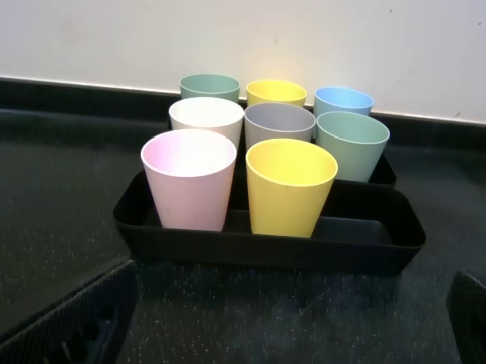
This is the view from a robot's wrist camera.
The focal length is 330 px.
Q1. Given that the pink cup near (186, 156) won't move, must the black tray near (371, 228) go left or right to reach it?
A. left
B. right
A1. A.

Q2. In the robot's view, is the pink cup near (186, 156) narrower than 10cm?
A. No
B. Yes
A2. B.

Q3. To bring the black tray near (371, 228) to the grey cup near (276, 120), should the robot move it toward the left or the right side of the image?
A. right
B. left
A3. B.

